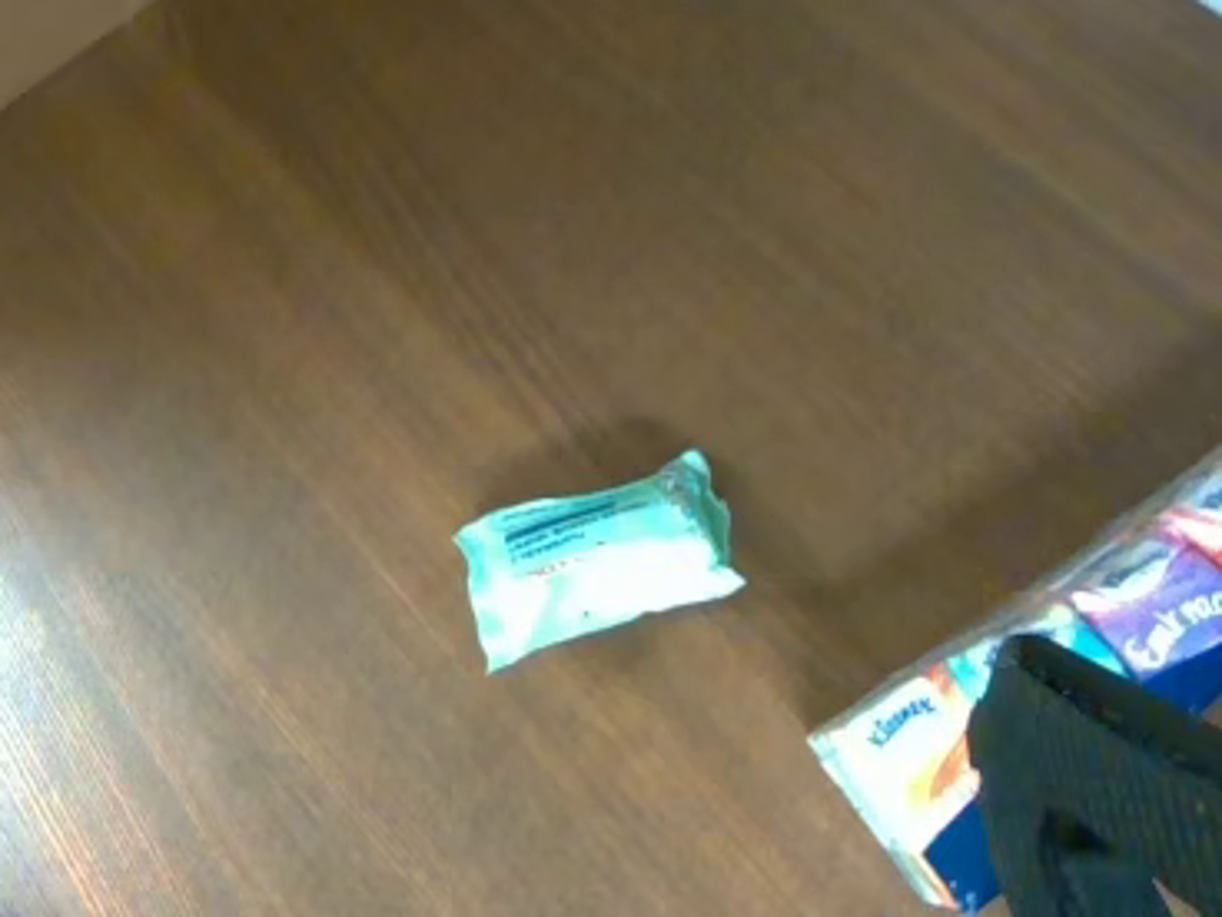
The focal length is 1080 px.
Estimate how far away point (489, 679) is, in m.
0.476
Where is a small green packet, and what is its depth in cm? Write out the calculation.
Pixel: (589, 563)
Opposite edges: (473, 598), (729, 515)
Apparent span = √((729 − 473)² + (598 − 515)²) = 269 px
True span ≈ 11.6 cm
Distance from the camera = focal length × true span / apparent span = 1080 × 11.6 / 269 = 46.6 cm
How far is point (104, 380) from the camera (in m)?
0.554
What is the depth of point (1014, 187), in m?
0.544
